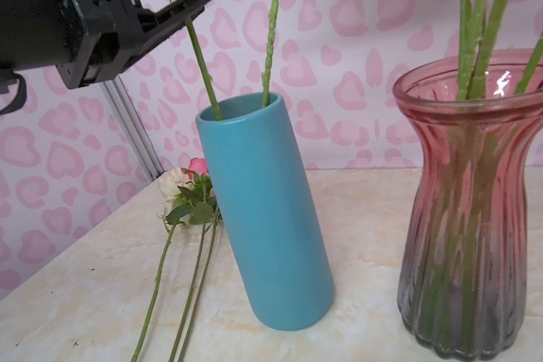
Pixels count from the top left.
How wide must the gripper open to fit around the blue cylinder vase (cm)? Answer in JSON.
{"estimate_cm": 8.0}
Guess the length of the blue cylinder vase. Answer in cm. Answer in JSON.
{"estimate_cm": 21.9}
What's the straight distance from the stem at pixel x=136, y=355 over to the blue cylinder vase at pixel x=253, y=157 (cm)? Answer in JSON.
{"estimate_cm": 26.5}
